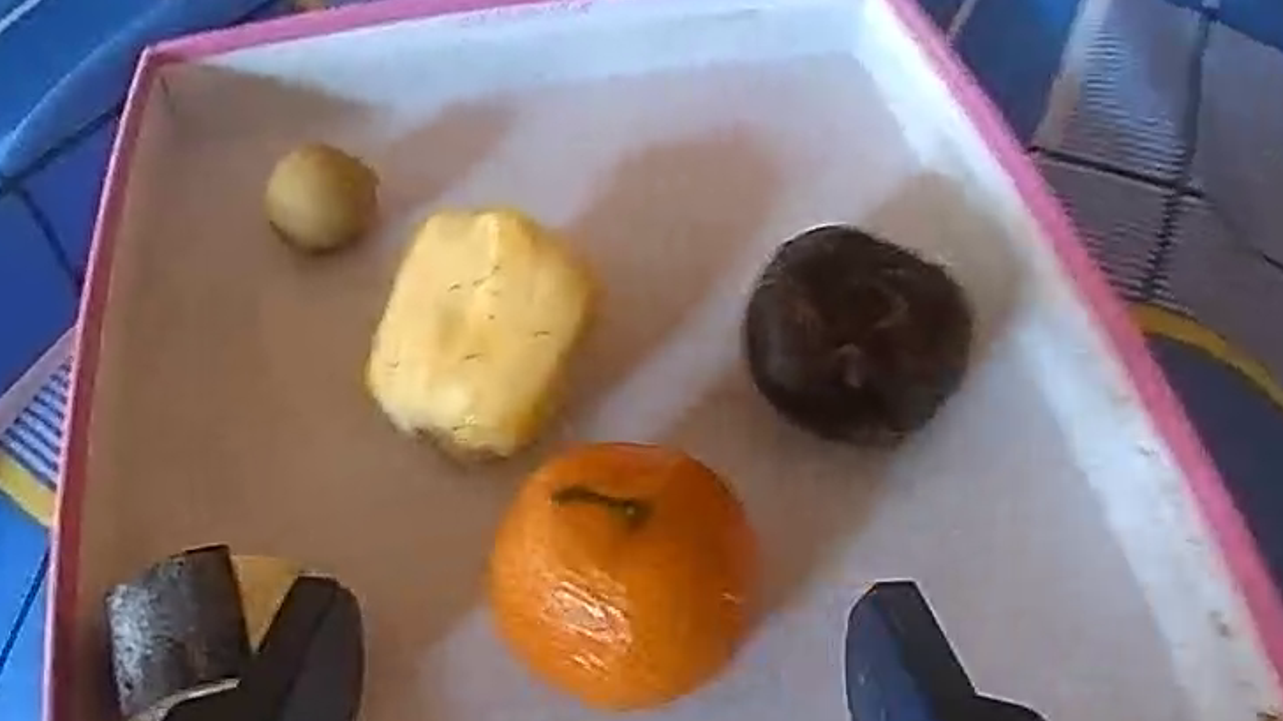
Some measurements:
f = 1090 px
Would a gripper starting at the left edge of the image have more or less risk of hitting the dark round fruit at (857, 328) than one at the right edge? less
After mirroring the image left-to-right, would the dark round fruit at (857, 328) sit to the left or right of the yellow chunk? left
